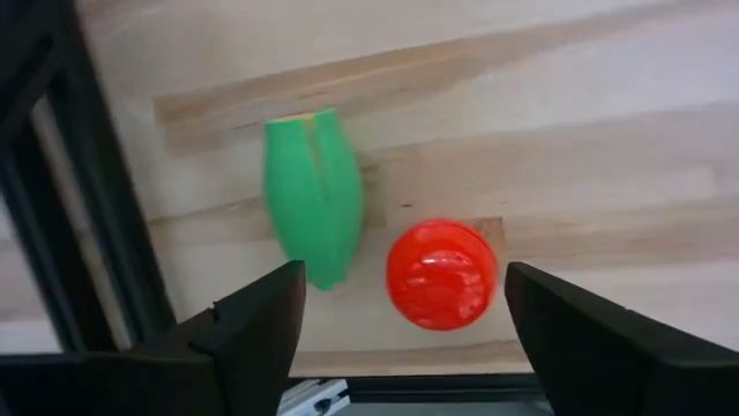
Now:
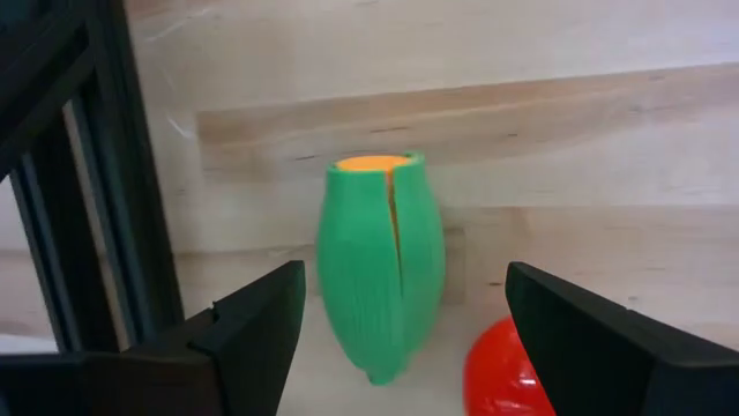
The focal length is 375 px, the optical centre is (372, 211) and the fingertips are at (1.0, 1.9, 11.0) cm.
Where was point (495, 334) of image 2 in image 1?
[404, 235]
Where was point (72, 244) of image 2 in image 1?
[55, 228]
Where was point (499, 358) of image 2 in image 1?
[408, 250]
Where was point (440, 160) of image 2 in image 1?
[352, 114]
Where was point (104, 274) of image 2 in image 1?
[85, 251]
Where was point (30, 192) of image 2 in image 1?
[12, 187]
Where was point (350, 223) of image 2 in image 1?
[286, 166]
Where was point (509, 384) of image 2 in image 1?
[416, 266]
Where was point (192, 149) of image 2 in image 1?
[152, 129]
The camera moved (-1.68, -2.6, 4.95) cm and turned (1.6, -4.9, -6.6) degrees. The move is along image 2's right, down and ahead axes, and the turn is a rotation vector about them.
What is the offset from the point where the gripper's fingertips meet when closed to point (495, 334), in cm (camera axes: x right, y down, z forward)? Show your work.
In image 1: (404, 235)
Lens distortion: small
Without the rotation = (404, 235) rotated by (-1.6, 4.9, 6.6) degrees = (433, 251)
Parallax in y = 251 - 334 = -83 px
Pixels from centre = 251 - 211 = 40 px
Depth = (focal length * move down - pixels from centre * move ahead) / parallax = (375 * (-2.6) - 40 * 4.95) / (-83) = (-975 - 198) / (-83) = -1173 / (-83) = 14.1 cm
Right of the camera = (x - centre x) * depth / focal length = (495 - 372) * 14.1 / 375 = 4.6 cm
Down from the camera = (y - centre y) * depth / focal length = (334 - 211) * 14.1 / 375 = 4.6 cm
From the fingertips = (right, down, depth) - fingertips = (4.6, 4.6, 14.1) - (1.0, 1.9, 11.0) = (3.6, 2.7, 3.1) cm
Between the fingers? no
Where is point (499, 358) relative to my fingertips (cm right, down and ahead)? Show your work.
In image 1: (408, 250)
Lens distortion: small
Without the rotation = (408, 250) rotated by (-1.6, 4.9, 6.6) degrees = (435, 267)
Parallax in y = 267 - 358 = -91 px
Pixels from centre = 267 - 211 = 56 px
Depth = (focal length * move down - pixels from centre * move ahead) / parallax = (375 * (-2.6) - 56 * 4.95) / (-91) = (-975 - 277.2) / (-91) = -1252.2 / (-91) = 13.8 cm
Right of the camera = (x - centre x) * depth / focal length = (499 - 372) * 13.8 / 375 = 4.7 cm
Down from the camera = (y - centre y) * depth / focal length = (358 - 211) * 13.8 / 375 = 5.4 cm
From the fingertips = (right, down, depth) - fingertips = (4.7, 5.4, 13.8) - (1.0, 1.9, 11.0) = (3.7, 3.5, 2.8) cm
Between the fingers? no
